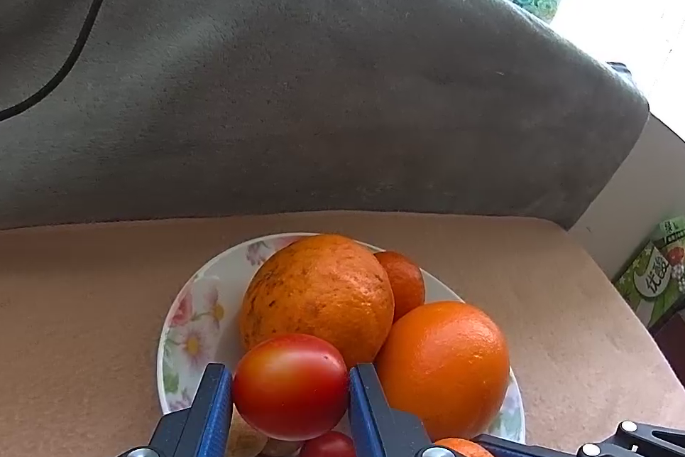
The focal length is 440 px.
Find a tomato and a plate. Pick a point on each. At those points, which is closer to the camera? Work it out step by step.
Tomato: pixel (289, 386), depth ≈ 11.1 cm
Plate: pixel (184, 318), depth ≈ 18.4 cm
Comparison: 11.1 < 18.4
Closer to the camera: tomato
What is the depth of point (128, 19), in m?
0.158
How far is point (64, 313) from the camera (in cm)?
19.5
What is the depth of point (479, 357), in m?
0.165
